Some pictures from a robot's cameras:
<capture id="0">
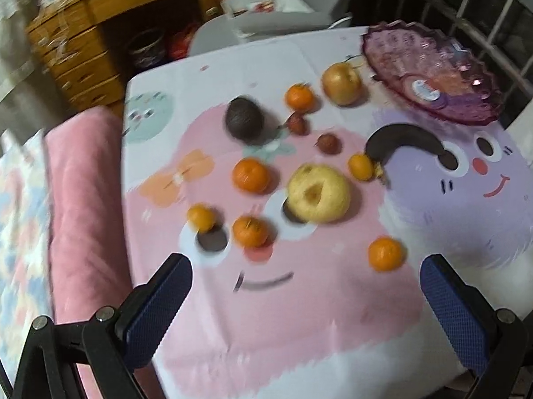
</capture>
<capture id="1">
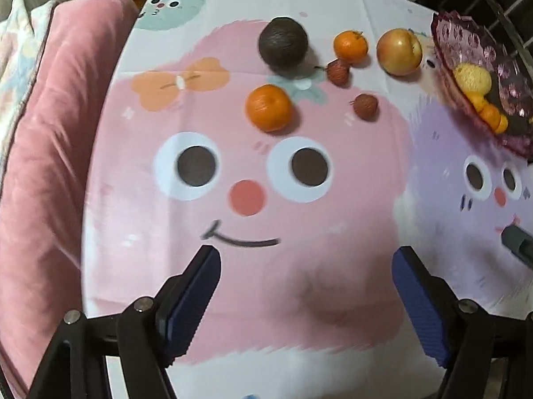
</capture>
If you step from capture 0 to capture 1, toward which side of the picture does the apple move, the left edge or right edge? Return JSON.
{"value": "right edge"}
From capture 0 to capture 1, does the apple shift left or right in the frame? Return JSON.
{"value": "right"}
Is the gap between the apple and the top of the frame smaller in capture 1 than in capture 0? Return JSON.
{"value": "yes"}
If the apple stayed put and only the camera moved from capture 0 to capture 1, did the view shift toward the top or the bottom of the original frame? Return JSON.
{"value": "the bottom"}
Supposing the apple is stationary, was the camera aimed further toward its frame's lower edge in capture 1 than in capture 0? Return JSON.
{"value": "yes"}
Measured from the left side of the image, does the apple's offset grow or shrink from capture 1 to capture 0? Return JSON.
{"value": "shrink"}
